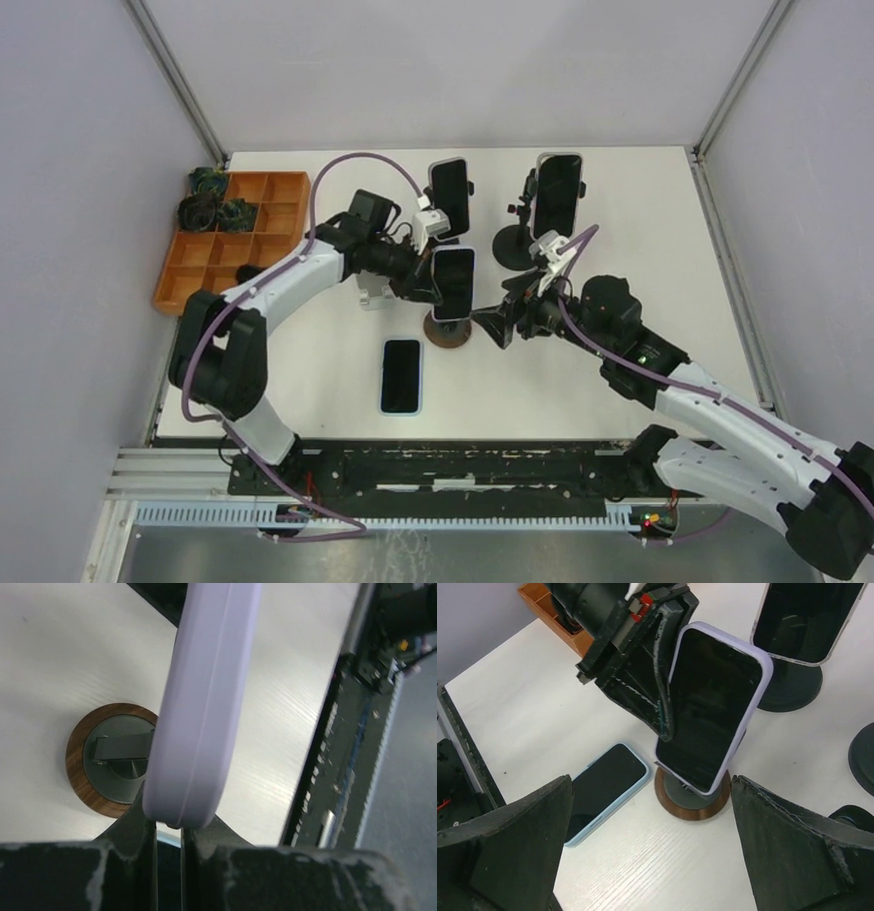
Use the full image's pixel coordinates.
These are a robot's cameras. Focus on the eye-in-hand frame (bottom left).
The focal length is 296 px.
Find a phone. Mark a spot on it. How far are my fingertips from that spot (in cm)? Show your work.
Where the fingertips would meet: at (170, 785), depth ≈ 14.9 cm
Phone: at (201, 706), depth ≈ 6.5 cm
Ahead = object depth - fingertip depth = 6.5 - 14.9 = -8.4 cm
Right of the fingertips ≈ 0.8 cm
Down from the fingertips ≈ -2.8 cm
Straight-line distance = √(ahead² + right² + down²) = √((-8.4)² + 0.8² + (-2.8)²) = 8.9 cm
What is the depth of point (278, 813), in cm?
33.8
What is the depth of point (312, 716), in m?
0.363
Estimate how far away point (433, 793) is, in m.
0.495
